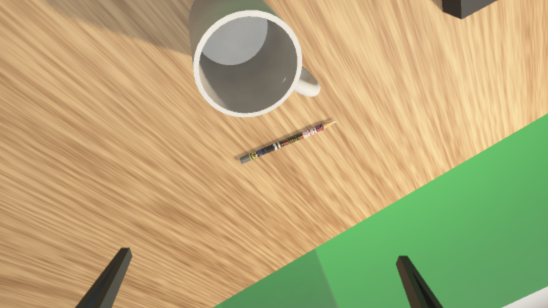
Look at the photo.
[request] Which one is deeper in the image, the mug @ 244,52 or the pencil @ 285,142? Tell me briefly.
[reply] The pencil, I'd say.
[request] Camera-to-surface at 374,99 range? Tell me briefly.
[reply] Estimated at 346 mm.
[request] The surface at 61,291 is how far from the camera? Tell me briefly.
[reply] 412 mm from the camera.
